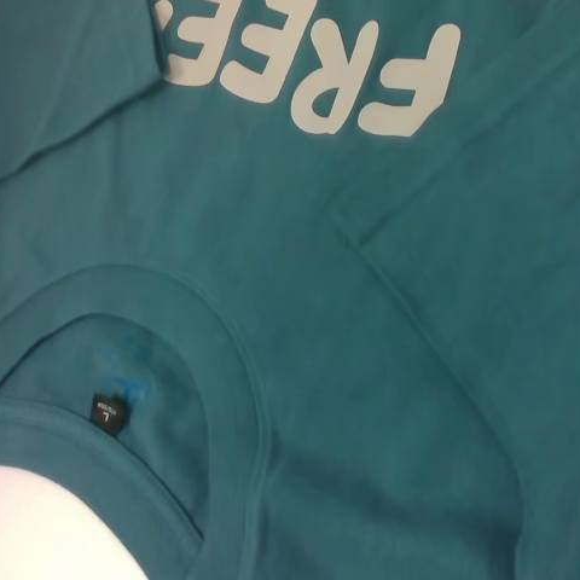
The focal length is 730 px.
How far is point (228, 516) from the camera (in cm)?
28.1
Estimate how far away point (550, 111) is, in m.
0.27
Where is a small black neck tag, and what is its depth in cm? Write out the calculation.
Position in the image: (109, 411)
Edges: (103, 429), (113, 398)
Apparent span = √((113 - 103)² + (429 - 398)²) = 33 px
Actual span ≈ 1.4 cm
Depth = focal length × actual span / apparent span = 730 × 1.4 / 33 = 31.0 cm
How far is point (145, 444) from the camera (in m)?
0.31
